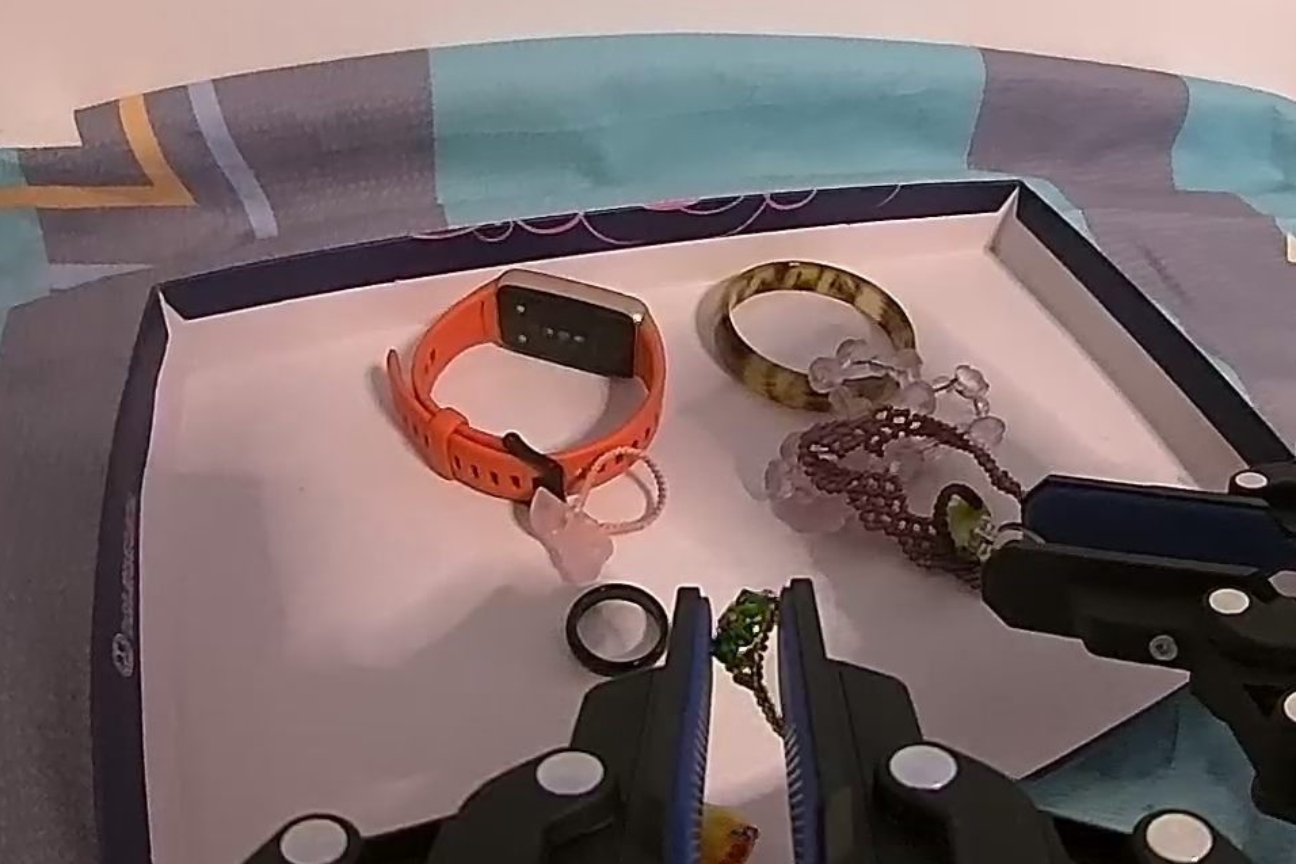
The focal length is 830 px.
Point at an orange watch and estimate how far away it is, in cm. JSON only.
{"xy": [553, 320], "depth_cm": 22.1}
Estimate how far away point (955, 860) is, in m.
0.065
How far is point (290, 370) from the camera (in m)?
0.210
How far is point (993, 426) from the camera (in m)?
0.213
